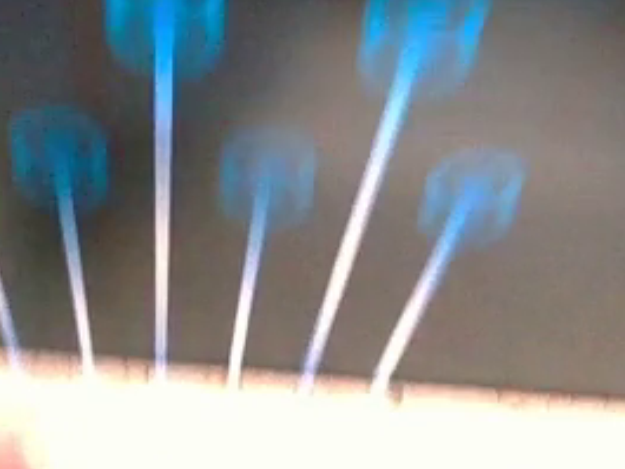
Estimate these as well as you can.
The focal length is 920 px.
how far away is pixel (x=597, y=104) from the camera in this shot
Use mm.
Roughly 147 mm.

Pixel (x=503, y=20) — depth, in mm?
Depth: 132 mm.

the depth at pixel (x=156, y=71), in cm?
Roughly 14.2 cm.

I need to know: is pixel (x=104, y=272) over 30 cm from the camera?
no

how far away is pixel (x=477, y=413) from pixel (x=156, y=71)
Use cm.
Just about 13.4 cm.

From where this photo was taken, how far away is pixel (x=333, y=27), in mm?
I'd say 134 mm.

